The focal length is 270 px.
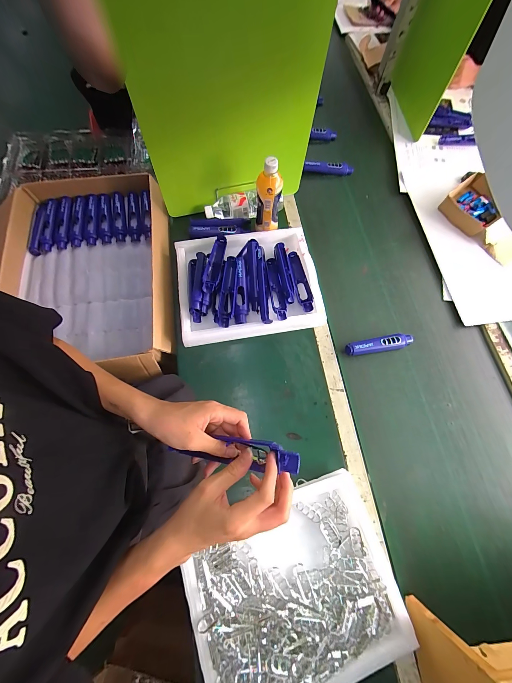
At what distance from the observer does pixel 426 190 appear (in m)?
0.854

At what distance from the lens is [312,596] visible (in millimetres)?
477

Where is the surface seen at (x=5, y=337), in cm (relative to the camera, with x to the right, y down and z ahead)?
(-24.5, -0.3, 26.6)

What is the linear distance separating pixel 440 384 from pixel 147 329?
29.55 inches

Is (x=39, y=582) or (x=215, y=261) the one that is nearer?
(x=39, y=582)

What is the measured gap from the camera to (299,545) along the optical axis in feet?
1.692

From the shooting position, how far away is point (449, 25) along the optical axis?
0.832 m

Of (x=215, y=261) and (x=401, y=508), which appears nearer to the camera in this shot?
(x=401, y=508)

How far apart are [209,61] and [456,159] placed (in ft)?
3.040

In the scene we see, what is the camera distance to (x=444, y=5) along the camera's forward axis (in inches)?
31.60

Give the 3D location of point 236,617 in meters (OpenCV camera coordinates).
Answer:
(-0.034, 0.467, 0.462)

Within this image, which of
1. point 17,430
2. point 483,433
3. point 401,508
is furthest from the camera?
point 483,433

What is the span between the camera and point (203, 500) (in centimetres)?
30.3

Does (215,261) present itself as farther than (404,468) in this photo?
Yes

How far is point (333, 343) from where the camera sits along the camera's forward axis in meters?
0.702

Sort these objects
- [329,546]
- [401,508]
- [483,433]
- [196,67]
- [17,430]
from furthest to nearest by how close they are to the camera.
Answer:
1. [483,433]
2. [401,508]
3. [329,546]
4. [196,67]
5. [17,430]

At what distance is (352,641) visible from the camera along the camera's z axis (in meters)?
0.450

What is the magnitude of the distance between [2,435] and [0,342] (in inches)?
3.47

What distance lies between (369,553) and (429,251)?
78.4 centimetres

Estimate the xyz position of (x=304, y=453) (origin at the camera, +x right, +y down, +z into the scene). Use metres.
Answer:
(0.106, 0.244, 0.593)

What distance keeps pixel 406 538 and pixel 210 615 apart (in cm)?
40.1

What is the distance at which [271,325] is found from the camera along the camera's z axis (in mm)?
655

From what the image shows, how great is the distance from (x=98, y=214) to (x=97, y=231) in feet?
0.235
